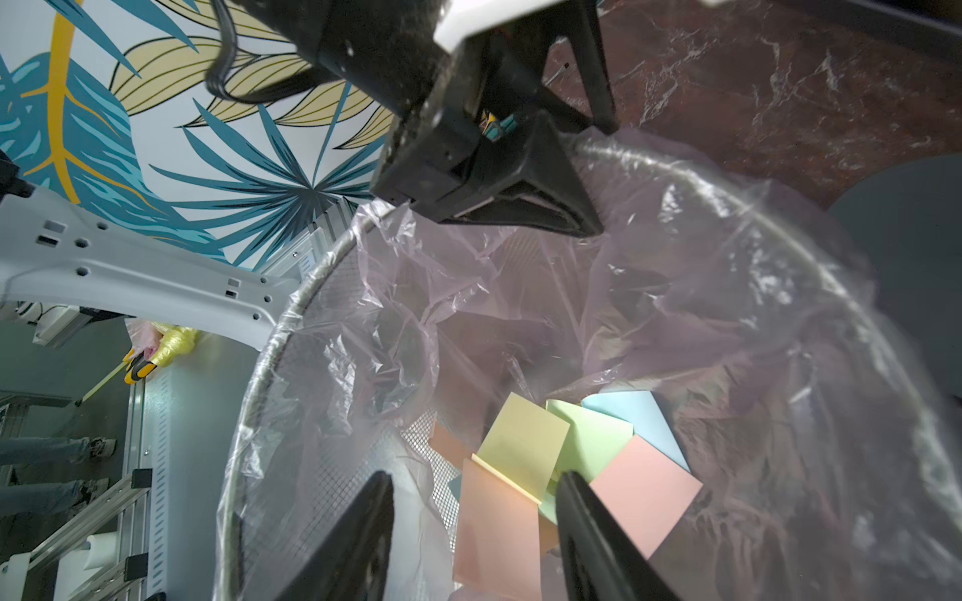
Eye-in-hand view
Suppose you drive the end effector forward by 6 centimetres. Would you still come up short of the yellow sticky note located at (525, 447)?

Yes

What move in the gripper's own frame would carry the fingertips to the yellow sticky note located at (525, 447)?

Right 3.8 centimetres, down 12.0 centimetres and forward 11.6 centimetres

